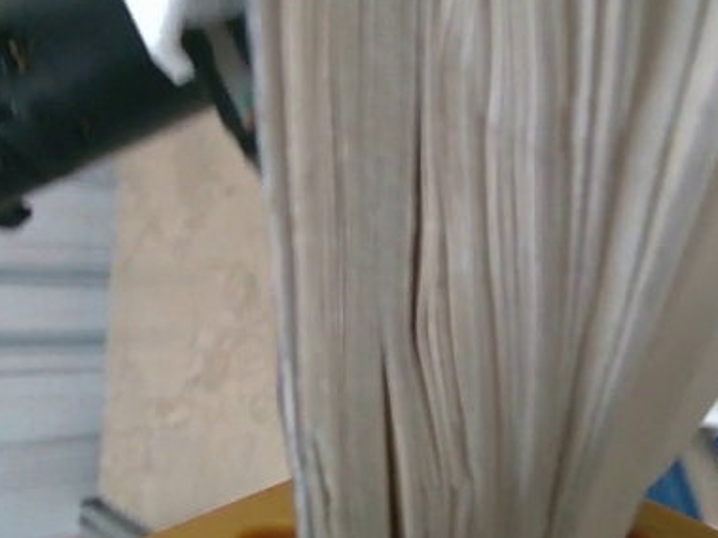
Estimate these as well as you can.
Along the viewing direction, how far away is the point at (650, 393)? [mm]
Its depth is about 58 mm.

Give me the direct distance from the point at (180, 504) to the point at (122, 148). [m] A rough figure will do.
Around 0.50 m, point to point.

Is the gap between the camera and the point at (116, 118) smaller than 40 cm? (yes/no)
Yes

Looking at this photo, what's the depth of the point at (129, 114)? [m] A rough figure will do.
0.22 m.

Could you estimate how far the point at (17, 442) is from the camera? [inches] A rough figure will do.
Approximately 33 in.

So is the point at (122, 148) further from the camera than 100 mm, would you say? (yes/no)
Yes

